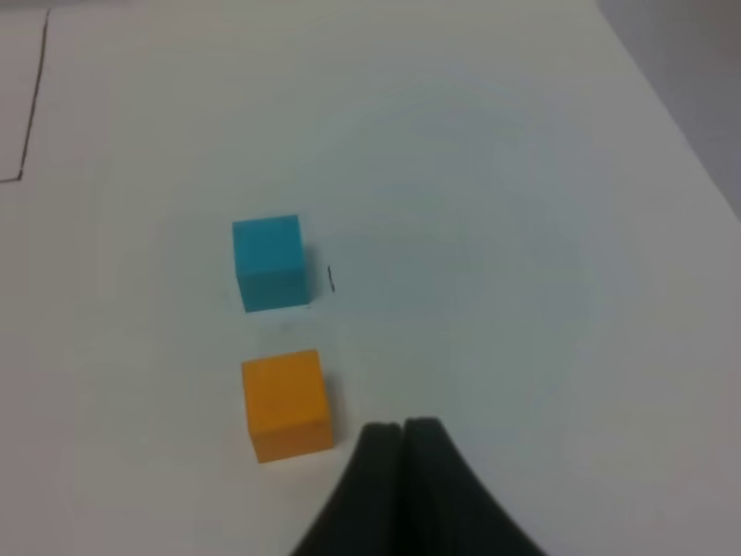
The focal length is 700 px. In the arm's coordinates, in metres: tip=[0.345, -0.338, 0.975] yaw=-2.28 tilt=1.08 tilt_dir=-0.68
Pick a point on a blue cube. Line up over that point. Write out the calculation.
Blue cube: pixel (269, 249)
Spot straight below the gripper: below the image
Gap right in the image ~ -0.071 m
Gap up in the image ~ 0.222 m
Image right, in the arm's axes = (cos(yaw), sin(yaw)) = (cos(-2.28), sin(-2.28)) = (-0.651, -0.759)
Image up, in the arm's axes = (-sin(yaw), cos(yaw)) = (0.759, -0.651)
Move = gap right * image right + gap up * image up = -0.071 * (-0.651, -0.759) + 0.222 * (0.759, -0.651) = (0.215, -0.091) m
Goal = tip + move = (0.345, -0.338) + (0.215, -0.091) = (0.560, -0.429) m
Length of the move = sqrt(0.215**2 + (-0.091)**2) = 0.233 m
Lined up before moving (within 0.02 m)? 0.233 >= 0.02, so no
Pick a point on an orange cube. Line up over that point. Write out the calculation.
Orange cube: pixel (290, 422)
Spot straight below the gripper: below the image
Gap right in the image ~ -0.052 m
Gap up in the image ~ 0.113 m
Image right, in the arm's axes = (cos(yaw), sin(yaw)) = (cos(-2.28), sin(-2.28)) = (-0.651, -0.759)
Image up, in the arm's axes = (-sin(yaw), cos(yaw)) = (0.759, -0.651)
Move = gap right * image right + gap up * image up = -0.052 * (-0.651, -0.759) + 0.113 * (0.759, -0.651) = (0.120, -0.034) m
Goal = tip + move = (0.345, -0.338) + (0.120, -0.034) = (0.465, -0.372) m
Length of the move = sqrt(0.120**2 + (-0.034)**2) = 0.125 m
Lined up before moving (within 0.02 m)? 0.125 >= 0.02, so no
